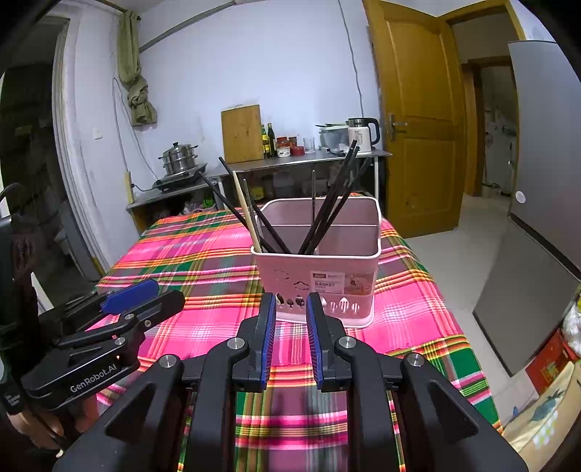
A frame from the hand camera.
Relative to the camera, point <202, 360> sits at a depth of 0.07m.
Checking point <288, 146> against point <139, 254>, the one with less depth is point <139, 254>.
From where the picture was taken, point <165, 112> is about 1.40m away.
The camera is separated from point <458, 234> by 1.60m.
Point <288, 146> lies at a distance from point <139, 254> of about 1.33m.
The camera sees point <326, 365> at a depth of 0.07m.
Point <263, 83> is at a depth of 1.37m.
